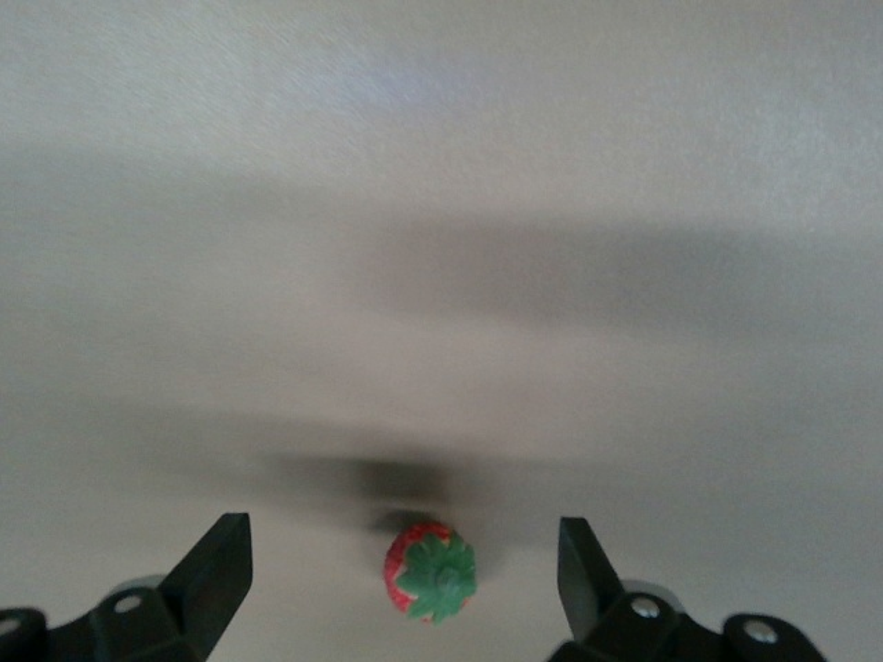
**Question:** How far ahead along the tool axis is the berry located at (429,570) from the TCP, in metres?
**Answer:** around 0.008 m

